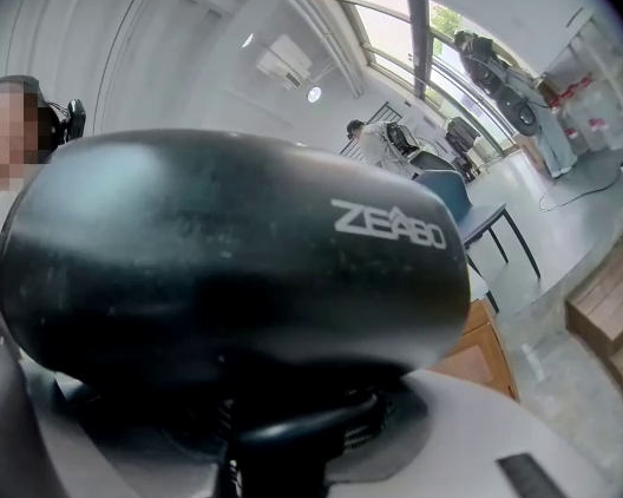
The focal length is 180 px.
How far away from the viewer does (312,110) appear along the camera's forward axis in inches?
215.02

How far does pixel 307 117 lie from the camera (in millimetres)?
5636

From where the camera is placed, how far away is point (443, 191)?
1031 mm

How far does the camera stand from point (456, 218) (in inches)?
39.27

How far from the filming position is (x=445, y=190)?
1.023 meters

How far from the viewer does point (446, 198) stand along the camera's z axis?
1.023 metres

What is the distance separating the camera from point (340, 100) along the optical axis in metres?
5.221

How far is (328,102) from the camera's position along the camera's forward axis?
527.1 cm

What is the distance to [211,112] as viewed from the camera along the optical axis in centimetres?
401.1
